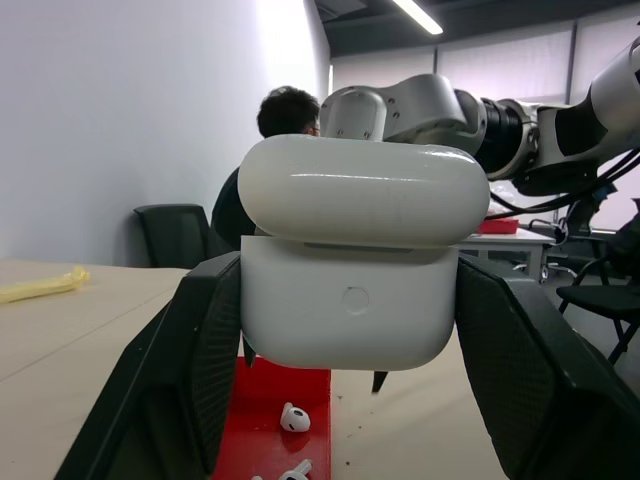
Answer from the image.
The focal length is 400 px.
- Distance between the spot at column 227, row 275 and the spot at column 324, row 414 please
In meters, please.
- 0.229 m.
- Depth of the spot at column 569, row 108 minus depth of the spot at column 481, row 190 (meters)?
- 0.230 m.
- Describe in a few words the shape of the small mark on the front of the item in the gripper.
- A small circle
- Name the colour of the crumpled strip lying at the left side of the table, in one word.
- Yellow
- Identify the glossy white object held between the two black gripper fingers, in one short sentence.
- It is a white wireless earbud charging case.
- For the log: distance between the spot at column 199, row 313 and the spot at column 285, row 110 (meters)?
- 1.184 m.
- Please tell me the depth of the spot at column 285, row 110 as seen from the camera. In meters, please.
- 1.178 m.
